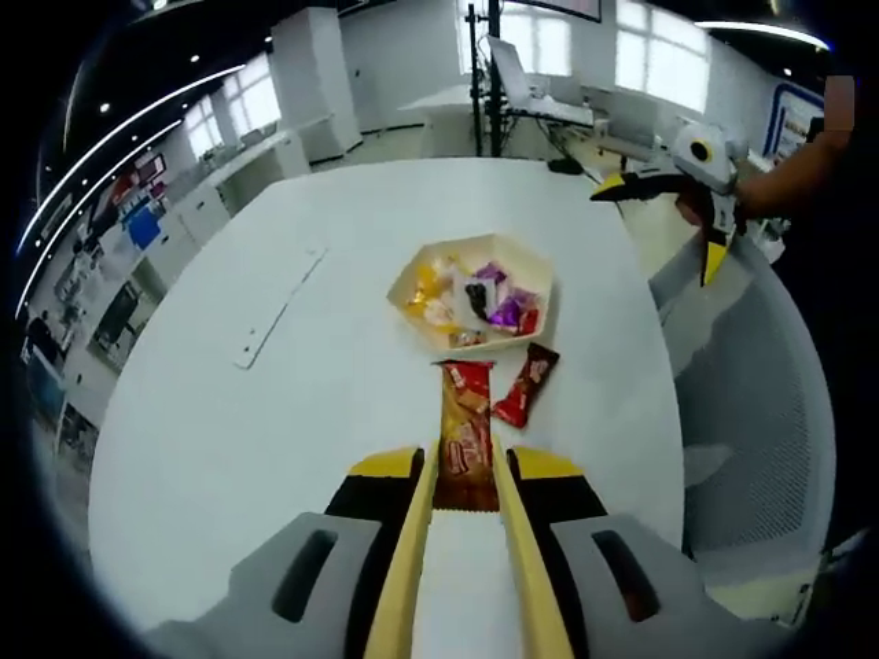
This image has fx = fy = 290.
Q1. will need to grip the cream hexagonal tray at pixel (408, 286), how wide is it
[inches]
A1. 8.3 in.

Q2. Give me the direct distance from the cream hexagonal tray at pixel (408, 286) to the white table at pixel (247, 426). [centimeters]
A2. 29.8 cm.

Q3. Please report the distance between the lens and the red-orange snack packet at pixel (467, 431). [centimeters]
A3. 13.8 cm.

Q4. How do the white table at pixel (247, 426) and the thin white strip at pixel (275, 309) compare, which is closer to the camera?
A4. The white table.

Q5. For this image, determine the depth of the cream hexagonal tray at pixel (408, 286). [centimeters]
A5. 39.1 cm.

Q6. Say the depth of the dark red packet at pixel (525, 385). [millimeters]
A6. 292 mm.

